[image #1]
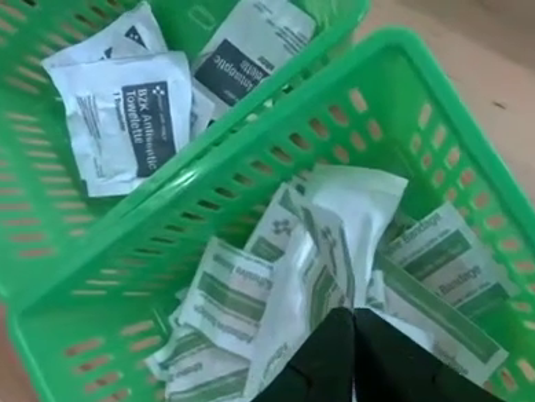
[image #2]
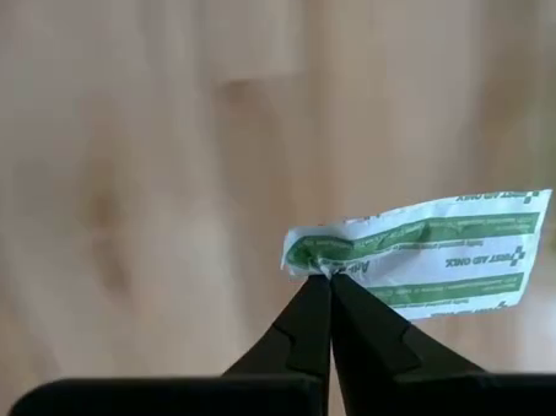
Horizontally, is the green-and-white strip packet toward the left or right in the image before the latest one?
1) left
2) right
2
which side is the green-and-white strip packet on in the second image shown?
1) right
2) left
1
